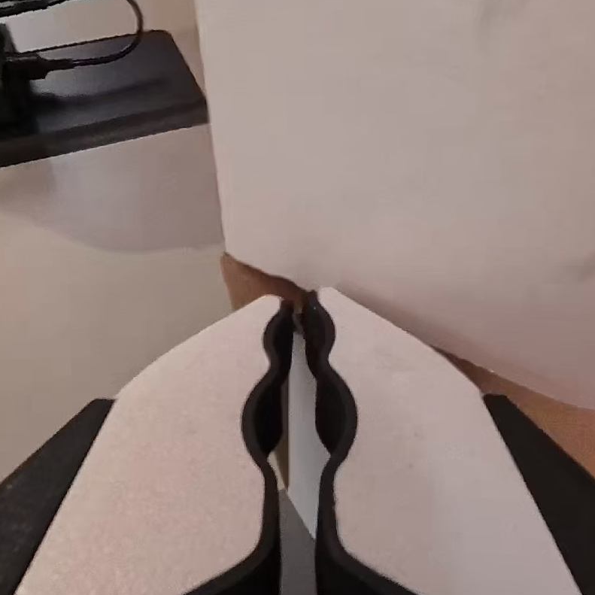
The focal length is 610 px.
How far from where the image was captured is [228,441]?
85mm

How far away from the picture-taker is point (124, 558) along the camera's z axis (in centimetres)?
6.8

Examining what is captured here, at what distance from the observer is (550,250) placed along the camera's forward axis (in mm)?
91

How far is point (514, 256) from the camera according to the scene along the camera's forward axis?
0.10 meters

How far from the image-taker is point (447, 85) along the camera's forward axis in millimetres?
85
